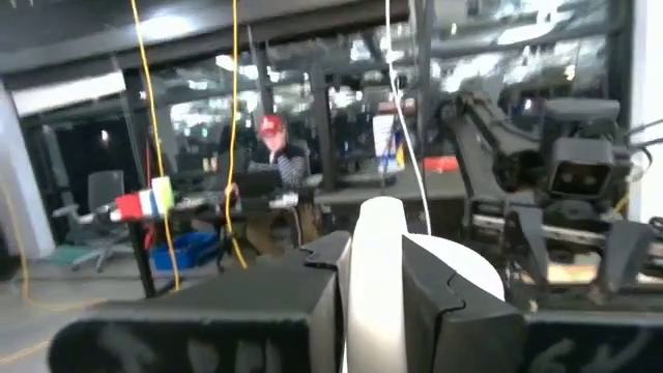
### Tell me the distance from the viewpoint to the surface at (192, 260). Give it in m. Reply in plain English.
The depth is 2.85 metres.

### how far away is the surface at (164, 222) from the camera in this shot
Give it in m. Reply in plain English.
That's 2.07 metres.

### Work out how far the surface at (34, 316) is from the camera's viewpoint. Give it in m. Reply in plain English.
Around 2.44 metres.

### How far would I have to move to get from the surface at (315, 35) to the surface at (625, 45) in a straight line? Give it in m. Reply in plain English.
About 2.46 metres, straight-line.

